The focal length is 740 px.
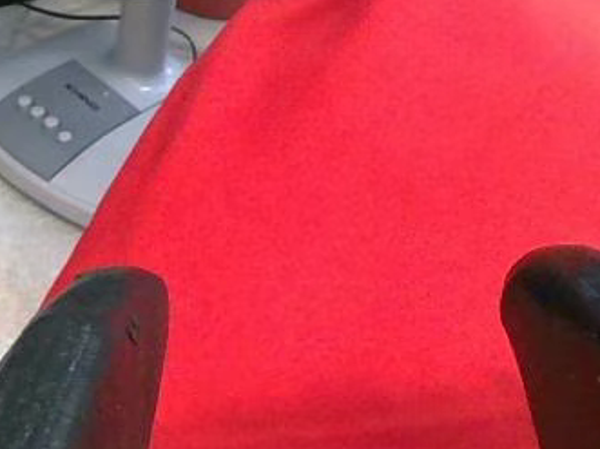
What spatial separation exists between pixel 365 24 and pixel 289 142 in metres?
0.05

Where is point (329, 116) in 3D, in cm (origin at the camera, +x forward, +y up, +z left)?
(24.1, 3.5, -0.9)

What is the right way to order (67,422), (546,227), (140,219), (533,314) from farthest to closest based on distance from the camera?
(140,219), (546,227), (533,314), (67,422)

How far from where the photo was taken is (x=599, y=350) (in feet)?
0.25

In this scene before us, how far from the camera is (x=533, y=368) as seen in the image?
0.318 feet

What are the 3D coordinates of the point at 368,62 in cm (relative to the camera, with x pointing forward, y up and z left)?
(24.0, 5.3, -2.2)

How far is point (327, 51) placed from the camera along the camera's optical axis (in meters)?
0.25

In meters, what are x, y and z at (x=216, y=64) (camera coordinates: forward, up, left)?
(0.284, 0.062, 0.033)

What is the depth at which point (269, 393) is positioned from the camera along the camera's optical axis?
0.22 metres

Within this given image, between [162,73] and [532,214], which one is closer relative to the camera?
[532,214]

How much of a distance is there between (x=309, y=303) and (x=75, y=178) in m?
0.47

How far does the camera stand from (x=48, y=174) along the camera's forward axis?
25.22 inches

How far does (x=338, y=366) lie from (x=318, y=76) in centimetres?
9.8

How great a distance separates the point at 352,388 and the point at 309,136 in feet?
0.27

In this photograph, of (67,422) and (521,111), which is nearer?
(67,422)

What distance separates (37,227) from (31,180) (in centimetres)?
4.3

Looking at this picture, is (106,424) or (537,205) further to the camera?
(537,205)

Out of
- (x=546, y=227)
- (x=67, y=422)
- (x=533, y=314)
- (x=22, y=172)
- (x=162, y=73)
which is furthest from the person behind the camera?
(x=162, y=73)

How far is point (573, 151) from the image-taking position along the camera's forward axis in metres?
0.21

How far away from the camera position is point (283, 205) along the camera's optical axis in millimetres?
239

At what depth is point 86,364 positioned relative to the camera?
0.07 meters

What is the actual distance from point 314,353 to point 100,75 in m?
0.55

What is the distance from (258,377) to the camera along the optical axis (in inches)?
8.87
